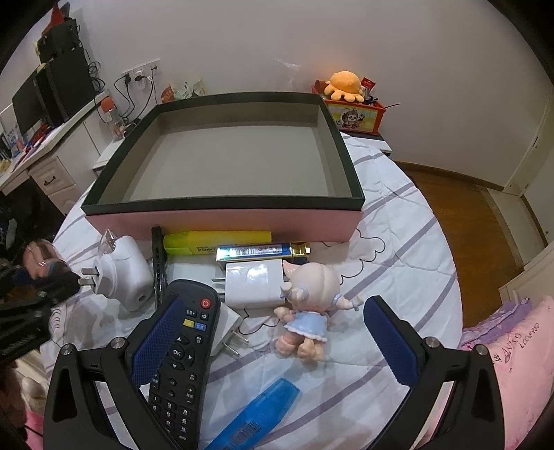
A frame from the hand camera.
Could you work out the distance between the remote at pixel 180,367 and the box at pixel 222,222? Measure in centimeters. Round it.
12 centimeters.
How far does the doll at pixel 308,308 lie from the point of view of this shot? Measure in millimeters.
148 millimeters.
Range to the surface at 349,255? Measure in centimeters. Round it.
19 centimeters.
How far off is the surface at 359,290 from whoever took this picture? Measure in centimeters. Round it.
18 centimeters.
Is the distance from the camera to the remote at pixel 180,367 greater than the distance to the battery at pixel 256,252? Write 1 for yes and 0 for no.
0
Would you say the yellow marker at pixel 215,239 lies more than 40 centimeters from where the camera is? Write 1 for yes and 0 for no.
0
